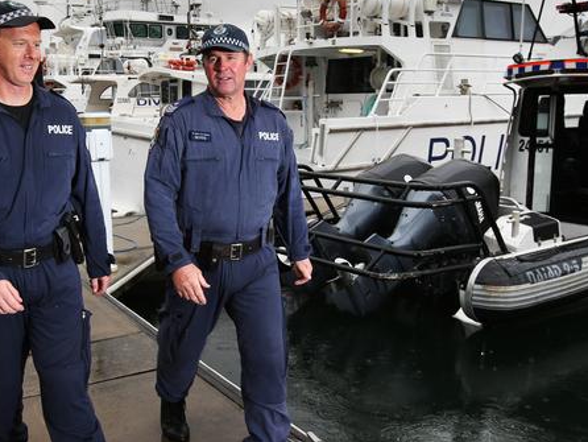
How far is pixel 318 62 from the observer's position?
13.9 meters

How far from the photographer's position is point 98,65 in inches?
878

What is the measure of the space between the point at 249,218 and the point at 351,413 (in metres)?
2.25

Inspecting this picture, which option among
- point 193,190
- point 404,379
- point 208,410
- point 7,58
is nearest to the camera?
point 7,58

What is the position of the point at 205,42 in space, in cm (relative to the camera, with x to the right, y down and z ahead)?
(-33, -66, 268)

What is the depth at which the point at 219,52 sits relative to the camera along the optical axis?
268 centimetres

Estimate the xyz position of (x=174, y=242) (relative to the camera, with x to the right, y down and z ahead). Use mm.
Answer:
(-439, 78, 2648)

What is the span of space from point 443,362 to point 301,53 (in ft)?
29.5

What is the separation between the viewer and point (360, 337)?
6.06 metres

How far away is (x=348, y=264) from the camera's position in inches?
234

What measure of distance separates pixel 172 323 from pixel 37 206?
0.79 meters

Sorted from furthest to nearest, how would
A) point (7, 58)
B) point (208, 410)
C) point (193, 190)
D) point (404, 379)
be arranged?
1. point (404, 379)
2. point (208, 410)
3. point (193, 190)
4. point (7, 58)

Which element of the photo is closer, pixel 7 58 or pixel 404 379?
pixel 7 58

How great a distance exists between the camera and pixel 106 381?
3.81m

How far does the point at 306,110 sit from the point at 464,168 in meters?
8.09

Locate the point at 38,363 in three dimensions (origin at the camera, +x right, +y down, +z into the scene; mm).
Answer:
(-846, 474, 2401)

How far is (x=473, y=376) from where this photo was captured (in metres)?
5.13

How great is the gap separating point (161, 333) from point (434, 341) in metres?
3.43

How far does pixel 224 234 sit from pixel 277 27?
11716 millimetres

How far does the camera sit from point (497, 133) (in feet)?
39.0

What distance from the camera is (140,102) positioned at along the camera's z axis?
55.9 ft

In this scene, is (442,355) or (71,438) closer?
(71,438)
